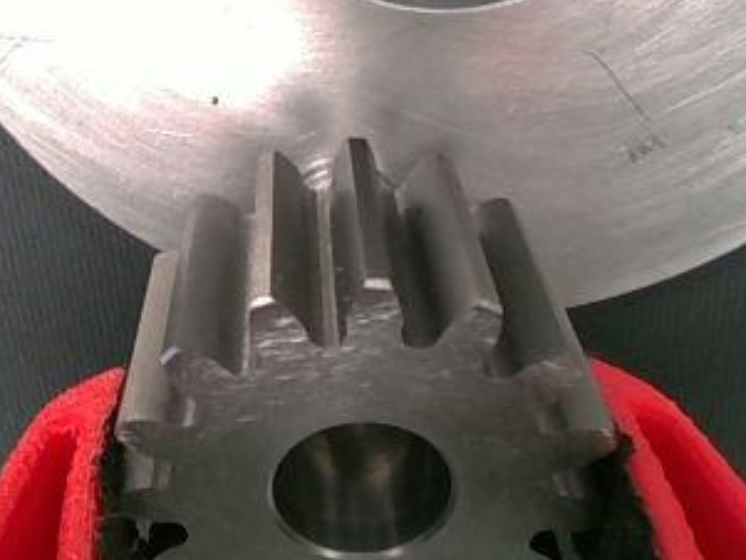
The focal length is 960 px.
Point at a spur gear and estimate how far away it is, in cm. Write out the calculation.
Location: (363, 415)
Endpoints: (137, 346), (600, 455)
Apparent size = √((600 − 137)² + (455 − 346)²) = 476 px
Physical size ≈ 4.0 cm
Distance = focal length × physical size / apparent size = 960 × 4.0 / 476 = 8.1 cm
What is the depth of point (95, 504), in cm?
7.4
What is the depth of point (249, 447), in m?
0.08
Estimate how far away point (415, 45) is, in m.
0.11
